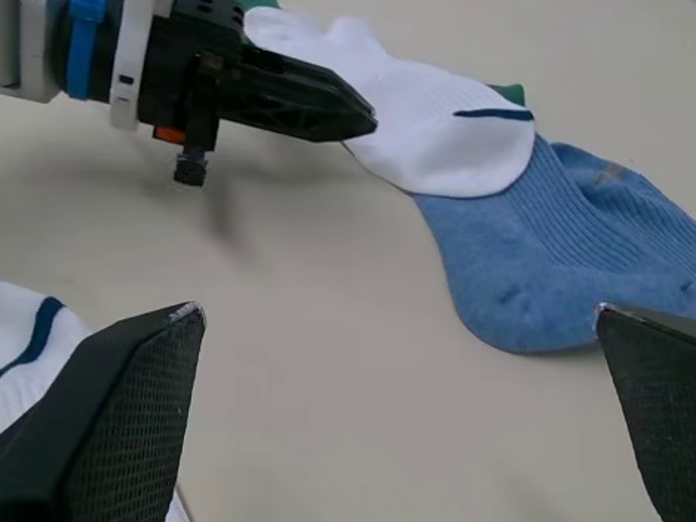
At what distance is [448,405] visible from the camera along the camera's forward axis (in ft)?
0.67

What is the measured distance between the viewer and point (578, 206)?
273 millimetres

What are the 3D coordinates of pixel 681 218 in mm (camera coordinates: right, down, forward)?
(160, -20, 274)

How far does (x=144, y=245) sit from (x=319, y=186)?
0.09 metres

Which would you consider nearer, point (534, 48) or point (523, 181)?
point (523, 181)

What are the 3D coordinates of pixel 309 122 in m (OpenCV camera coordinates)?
(-0.018, -0.064, 0.268)

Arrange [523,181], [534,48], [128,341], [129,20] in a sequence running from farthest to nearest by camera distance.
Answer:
[534,48] → [523,181] → [129,20] → [128,341]

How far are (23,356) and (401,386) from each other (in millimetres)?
132

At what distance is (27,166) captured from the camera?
285mm

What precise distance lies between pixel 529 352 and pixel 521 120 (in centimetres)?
13.0

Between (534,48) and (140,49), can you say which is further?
(534,48)

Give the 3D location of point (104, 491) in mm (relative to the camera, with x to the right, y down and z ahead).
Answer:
(-27, 26, 64)

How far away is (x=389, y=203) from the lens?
11.35 inches

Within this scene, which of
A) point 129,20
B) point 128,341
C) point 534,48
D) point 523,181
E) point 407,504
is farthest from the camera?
point 534,48

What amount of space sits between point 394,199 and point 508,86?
0.421ft

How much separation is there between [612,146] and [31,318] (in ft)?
1.03

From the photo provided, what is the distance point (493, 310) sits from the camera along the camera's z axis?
8.91 inches

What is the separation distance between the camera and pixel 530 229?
26.4 centimetres

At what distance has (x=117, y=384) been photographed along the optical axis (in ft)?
0.23

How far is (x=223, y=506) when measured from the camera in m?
0.17

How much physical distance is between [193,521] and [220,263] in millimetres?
109

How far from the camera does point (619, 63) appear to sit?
1.407 feet

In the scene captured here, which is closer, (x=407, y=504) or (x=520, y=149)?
(x=407, y=504)
